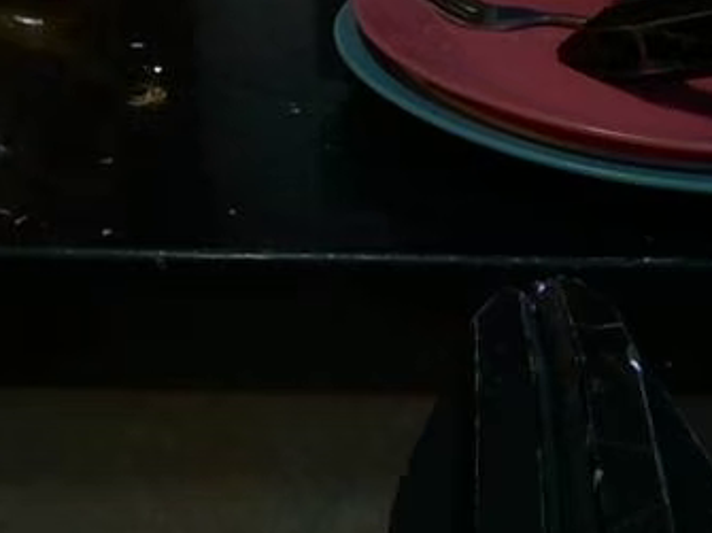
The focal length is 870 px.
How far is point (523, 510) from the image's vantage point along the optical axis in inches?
2.83

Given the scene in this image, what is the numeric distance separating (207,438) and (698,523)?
0.23m

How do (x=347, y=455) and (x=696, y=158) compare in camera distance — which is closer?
(x=696, y=158)

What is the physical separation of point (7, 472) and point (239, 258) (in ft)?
0.41

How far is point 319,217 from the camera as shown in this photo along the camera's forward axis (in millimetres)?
238

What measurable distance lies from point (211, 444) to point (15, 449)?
0.06m

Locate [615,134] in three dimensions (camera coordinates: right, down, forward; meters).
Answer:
(0.068, -0.035, 0.219)

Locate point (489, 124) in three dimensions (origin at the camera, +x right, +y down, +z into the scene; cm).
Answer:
(3.8, -4.0, 23.8)

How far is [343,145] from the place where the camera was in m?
0.27

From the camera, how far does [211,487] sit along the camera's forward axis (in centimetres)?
29.5

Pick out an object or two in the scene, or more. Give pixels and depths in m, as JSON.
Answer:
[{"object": "plates", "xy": [634, 105], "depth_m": 0.259}]

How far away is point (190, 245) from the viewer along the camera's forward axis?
0.23 meters

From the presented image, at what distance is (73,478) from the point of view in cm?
29.4

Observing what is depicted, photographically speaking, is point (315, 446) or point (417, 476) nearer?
point (417, 476)

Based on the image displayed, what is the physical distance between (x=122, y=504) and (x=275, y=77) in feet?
0.50

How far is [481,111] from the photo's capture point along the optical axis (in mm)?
237

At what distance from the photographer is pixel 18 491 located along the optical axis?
0.978 feet

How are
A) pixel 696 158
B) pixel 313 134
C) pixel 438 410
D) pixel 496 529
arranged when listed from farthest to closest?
1. pixel 313 134
2. pixel 696 158
3. pixel 438 410
4. pixel 496 529
